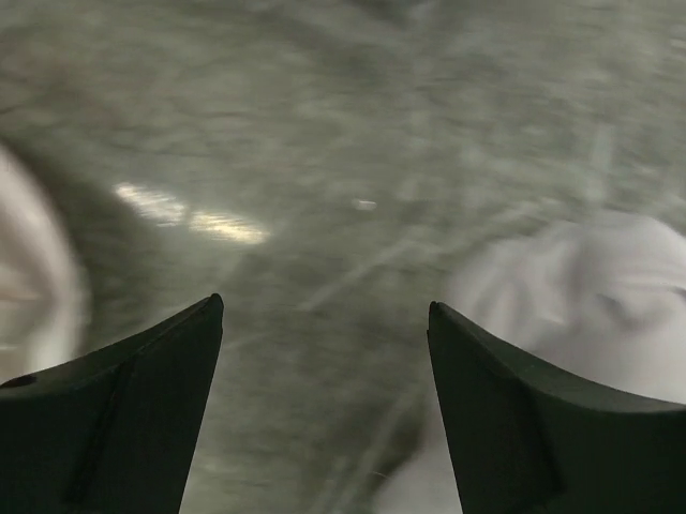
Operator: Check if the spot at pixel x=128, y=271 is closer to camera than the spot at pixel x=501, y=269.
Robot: yep
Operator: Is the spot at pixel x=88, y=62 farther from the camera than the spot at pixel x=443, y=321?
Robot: yep
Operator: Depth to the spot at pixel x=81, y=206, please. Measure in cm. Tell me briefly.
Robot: Around 20.3 cm.
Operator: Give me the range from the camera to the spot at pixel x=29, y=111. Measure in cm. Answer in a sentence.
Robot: It's about 19.9 cm away.
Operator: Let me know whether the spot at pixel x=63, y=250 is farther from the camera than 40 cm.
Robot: nope
